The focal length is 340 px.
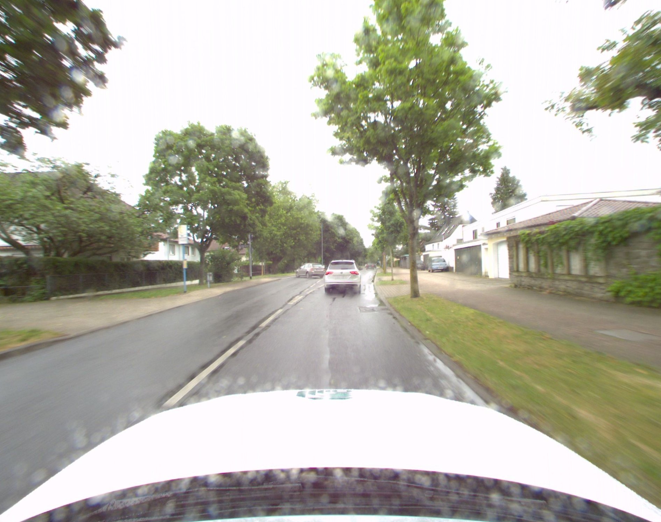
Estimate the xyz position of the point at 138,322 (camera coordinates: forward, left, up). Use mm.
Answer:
(8463, 4884, -1536)

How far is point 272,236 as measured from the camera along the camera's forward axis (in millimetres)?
43781

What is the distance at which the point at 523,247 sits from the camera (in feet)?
44.5

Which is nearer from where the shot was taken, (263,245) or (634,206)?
(634,206)

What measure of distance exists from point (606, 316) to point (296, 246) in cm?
4710

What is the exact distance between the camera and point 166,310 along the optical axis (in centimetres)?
1065

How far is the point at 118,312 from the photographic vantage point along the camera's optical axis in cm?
1001

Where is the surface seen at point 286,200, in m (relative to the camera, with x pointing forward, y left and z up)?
(51.43, 6.74, 9.10)

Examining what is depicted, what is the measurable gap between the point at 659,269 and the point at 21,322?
50.2 ft

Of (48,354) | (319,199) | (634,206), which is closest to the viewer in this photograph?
(48,354)

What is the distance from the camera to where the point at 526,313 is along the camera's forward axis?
799 cm

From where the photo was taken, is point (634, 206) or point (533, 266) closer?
point (634, 206)

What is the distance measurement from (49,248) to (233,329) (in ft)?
54.6

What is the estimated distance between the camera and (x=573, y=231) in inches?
399

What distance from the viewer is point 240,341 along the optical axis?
21.1ft

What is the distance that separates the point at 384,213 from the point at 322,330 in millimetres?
18105

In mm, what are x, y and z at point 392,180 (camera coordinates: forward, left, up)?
(12858, -2303, 3002)

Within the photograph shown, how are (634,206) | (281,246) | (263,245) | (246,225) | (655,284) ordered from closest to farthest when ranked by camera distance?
(655,284) → (634,206) → (246,225) → (263,245) → (281,246)

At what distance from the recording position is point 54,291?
15225 mm

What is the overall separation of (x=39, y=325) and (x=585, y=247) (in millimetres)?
14406

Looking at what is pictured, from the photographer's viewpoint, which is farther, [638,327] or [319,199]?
[319,199]

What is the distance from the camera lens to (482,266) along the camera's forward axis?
84.1 feet

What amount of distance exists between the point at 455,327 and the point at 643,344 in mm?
2858
